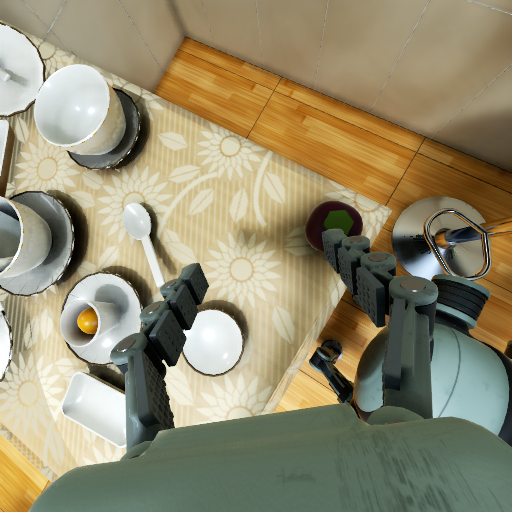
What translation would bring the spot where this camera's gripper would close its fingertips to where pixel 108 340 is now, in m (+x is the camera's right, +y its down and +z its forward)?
(-0.203, 0.106, 0.135)

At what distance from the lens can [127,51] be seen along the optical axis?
0.961 metres

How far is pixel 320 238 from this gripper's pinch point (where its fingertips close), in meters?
0.094

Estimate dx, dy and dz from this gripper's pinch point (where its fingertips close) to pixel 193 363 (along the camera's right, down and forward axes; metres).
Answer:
(-0.080, 0.122, 0.105)

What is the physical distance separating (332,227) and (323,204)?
0.031 m

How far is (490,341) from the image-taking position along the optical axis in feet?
2.815

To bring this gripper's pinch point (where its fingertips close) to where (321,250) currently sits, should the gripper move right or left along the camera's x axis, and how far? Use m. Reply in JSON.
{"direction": "right", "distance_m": 0.066}

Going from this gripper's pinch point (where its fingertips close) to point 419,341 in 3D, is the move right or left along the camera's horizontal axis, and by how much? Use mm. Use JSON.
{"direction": "right", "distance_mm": 46}

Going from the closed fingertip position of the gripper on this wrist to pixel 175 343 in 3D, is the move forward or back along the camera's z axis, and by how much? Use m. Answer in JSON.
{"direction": "back", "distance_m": 0.042}

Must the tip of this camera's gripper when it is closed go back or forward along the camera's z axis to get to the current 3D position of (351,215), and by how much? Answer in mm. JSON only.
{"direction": "forward", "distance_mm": 60}

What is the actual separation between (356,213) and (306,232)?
0.172ft

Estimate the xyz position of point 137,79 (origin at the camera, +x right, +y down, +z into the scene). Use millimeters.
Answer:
(-593, -884, 1058)

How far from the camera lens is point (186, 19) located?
3.462 feet

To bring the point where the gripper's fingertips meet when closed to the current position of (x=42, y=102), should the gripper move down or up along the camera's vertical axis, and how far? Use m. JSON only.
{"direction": "up", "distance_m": 0.200}

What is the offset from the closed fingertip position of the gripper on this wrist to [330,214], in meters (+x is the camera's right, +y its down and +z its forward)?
(0.069, -0.049, 0.059)

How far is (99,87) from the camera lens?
0.278m

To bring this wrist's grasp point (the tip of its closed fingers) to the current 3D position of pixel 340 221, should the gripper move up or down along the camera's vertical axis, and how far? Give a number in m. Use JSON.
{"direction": "up", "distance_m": 0.042}

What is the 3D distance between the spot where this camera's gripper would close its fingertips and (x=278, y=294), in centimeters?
12.3

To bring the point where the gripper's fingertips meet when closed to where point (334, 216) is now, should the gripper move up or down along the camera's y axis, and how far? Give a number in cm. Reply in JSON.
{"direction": "up", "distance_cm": 4.7}

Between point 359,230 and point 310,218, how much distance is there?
0.050m
